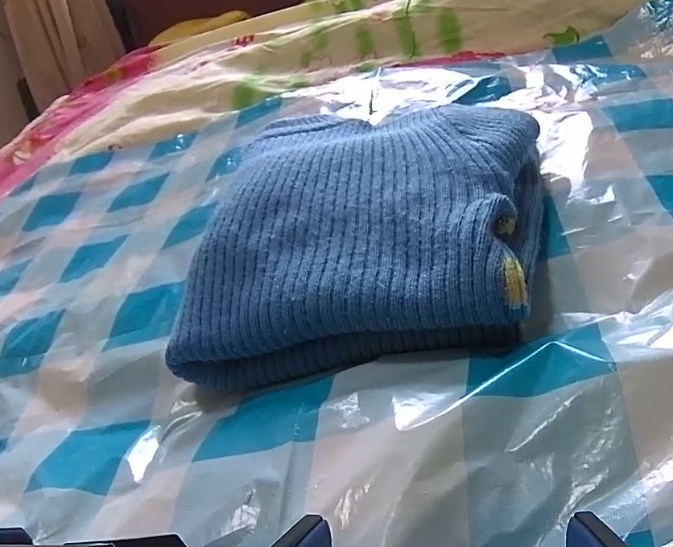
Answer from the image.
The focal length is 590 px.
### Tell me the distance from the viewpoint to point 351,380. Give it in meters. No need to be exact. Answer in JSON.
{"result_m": 0.24}

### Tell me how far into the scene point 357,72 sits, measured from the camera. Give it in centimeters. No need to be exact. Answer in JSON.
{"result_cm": 66}

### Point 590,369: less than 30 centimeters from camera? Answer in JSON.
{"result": true}

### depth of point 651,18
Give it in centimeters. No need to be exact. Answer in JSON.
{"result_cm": 51}

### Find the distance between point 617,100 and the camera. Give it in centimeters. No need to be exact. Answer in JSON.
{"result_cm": 40}

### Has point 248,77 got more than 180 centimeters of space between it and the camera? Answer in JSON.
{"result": false}

